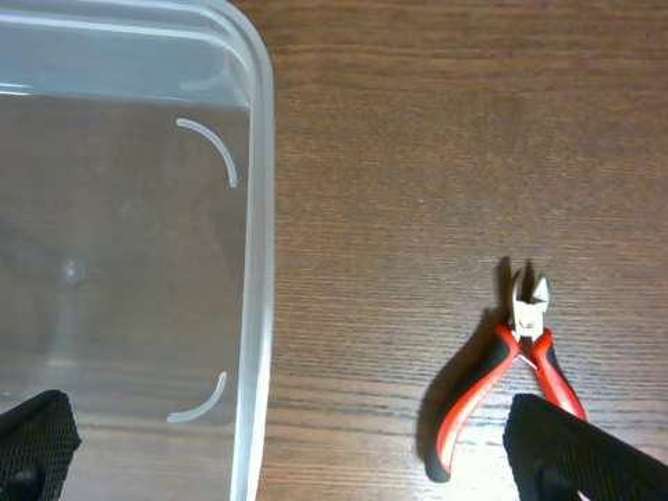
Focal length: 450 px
Can you tell how far the surface at (508,86) is from the camera, in inches? Tell me briefly.
The camera is 8.1 inches from the surface at (508,86).

Can you tell how far the surface at (109,338) is from the camera, in inches? Tell me briefly.
The camera is 8.3 inches from the surface at (109,338).

Can you tell how far the surface at (504,178) is from the camera, in inches? Tell me briefly.
The camera is 8.4 inches from the surface at (504,178).

Can you tell how far the surface at (66,107) is from the camera, in inches? Tell me briefly.
The camera is 7.6 inches from the surface at (66,107).

Can you tell how far the surface at (547,67) is from the camera, in inches? Tell me briefly.
The camera is 8.1 inches from the surface at (547,67).

Can you tell how far the surface at (632,441) is from the camera, in inches? Tell me briefly.
The camera is 9.4 inches from the surface at (632,441).

I'd like to know the distance between the surface at (504,178) and the surface at (66,107). (in inches) Tell me briefly.
Around 8.0 inches.

distance from the surface at (663,407) to the surface at (547,67), in inches? Tell me briefly.
That's roughly 6.8 inches.

